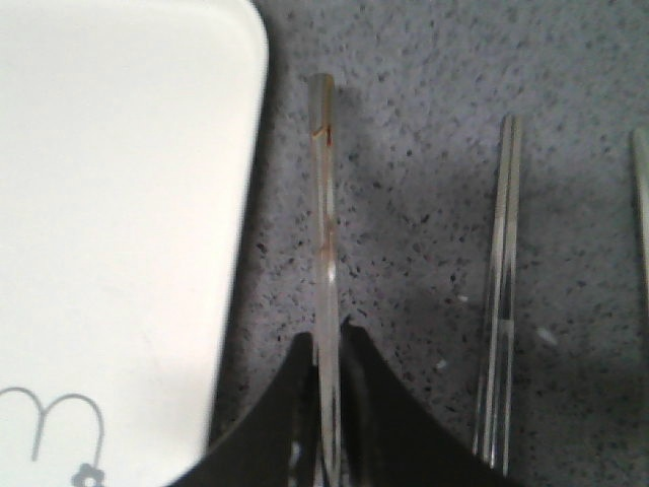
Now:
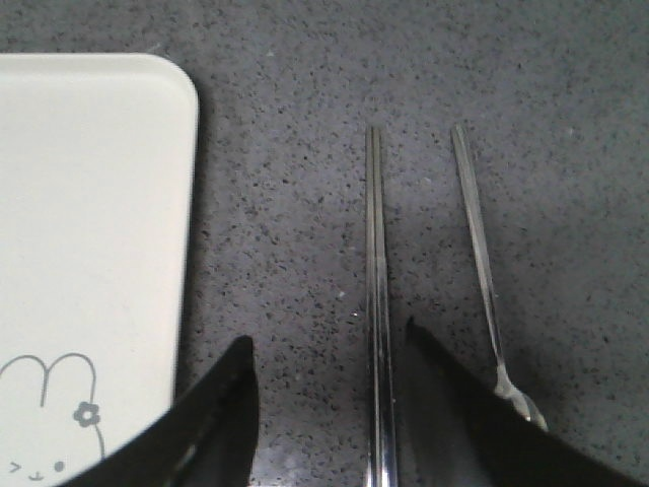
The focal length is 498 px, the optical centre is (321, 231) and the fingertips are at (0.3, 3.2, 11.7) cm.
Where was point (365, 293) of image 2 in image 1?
[477, 368]
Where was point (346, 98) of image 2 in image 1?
[478, 68]
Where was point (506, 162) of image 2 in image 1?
out of view
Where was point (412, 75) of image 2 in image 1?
[581, 41]
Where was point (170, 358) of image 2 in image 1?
[203, 422]
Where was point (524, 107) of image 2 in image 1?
out of view
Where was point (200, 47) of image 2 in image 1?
out of view
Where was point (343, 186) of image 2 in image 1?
[459, 202]
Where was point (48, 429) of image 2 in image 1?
out of view
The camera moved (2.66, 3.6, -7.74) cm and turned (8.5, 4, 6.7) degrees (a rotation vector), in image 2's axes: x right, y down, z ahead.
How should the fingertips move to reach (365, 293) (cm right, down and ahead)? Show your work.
Match in image 1: (477, 368)
Lens distortion: small
With the camera's turn undone = (477, 368) rotated by (-8.5, -4, -6.7) degrees = (466, 429)
Disparity in y = 429 - 293 = 136 px
Pixels from centre = 429 - 231 = 198 px
Depth = (focal length × move down - pixels from centre × move ahead) / disparity = (498 × 3.6 - 198 × (-7.74)) / 136 = (1792.8 - (-1532.52)) / 136 = 3325.32 / 136 = 24.5 cm
Right of the camera = (x - centre x) × depth / focal length = (365 - 321) × 24.5 / 498 = 2.2 cm
Down from the camera = (y - centre y) × depth / focal length = (293 - 231) × 24.5 / 498 = 3.1 cm
Offset = (right, down, depth) - fingertips = (2.2, 3.1, 24.5) - (0.3, 3.2, 11.7) = (1.9, -0.1, 12.8) cm
Between the fingers? no
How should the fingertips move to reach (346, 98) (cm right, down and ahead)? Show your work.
Match in image 1: (478, 68)
Lens distortion: small
With the camera's turn undone = (478, 68) rotated by (-8.5, -4, -6.7) degrees = (421, 134)
Disparity in x = 421 - 346 = 75 px
Pixels from centre = 421 - 321 = 100 px
Depth = (focal length × move right - pixels from centre × move ahead) / disparity = (498 × 2.66 - 100 × (-7.74)) / 75 = (1324.68 - (-774)) / 75 = 2098.68 / 75 = 28.0 cm
Right of the camera = (x - centre x) × depth / focal length = (346 - 321) × 28.0 / 498 = 1.4 cm
Down from the camera = (y - centre y) × depth / focal length = (98 - 231) × 28.0 / 498 = -7.5 cm
Offset = (right, down, depth) - fingertips = (1.4, -7.5, 28.0) - (0.3, 3.2, 11.7) = (1.1, -10.7, 16.3) cm
Between the fingers? no
